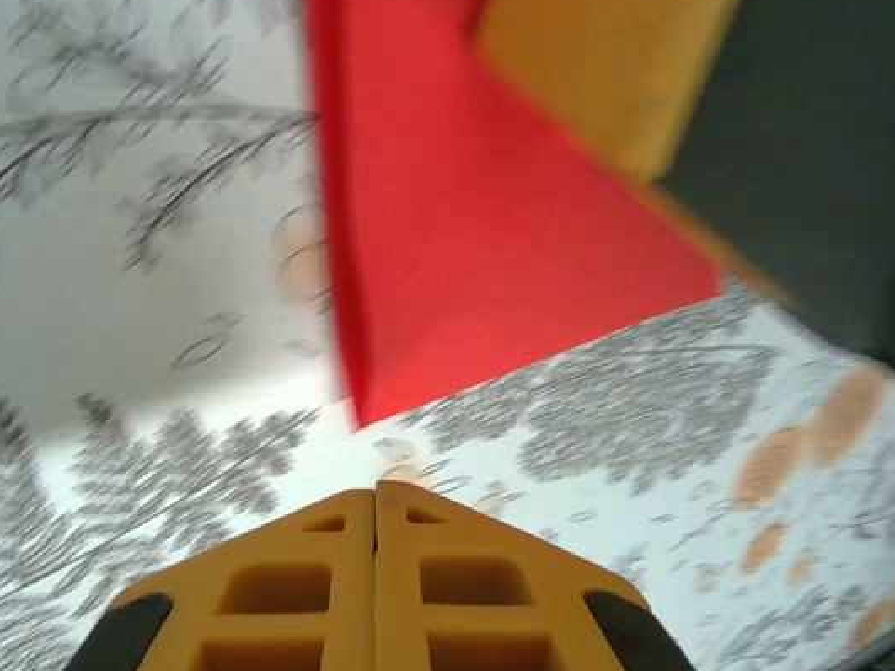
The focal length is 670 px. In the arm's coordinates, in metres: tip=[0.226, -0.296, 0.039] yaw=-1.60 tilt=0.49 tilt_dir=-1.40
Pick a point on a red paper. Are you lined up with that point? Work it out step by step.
Red paper: pixel (491, 253)
Where the gripper would land: (292, 413)
Error right in the image ≈ 0.040 m
Error up in the image ≈ 0.025 m
Image right, in the arm's axes = (cos(yaw), sin(yaw)) = (cos(-1.60), sin(-1.60)) = (-0.029, -1.000)
Image up, in the arm's axes = (-sin(yaw), cos(yaw)) = (1.000, -0.029)
Move = error right · image right + error up · image up = 0.040 · (-0.029, -1.000) + 0.025 · (1.000, -0.029) = (0.024, -0.041) m
New position = tip + move = (0.226, -0.296) + (0.024, -0.041) = (0.250, -0.337) m
Length of the move = √(0.024² + (-0.041)²) = 0.048 m
Lined up (within 0.02 m)? 0.048 ≥ 0.02, so no
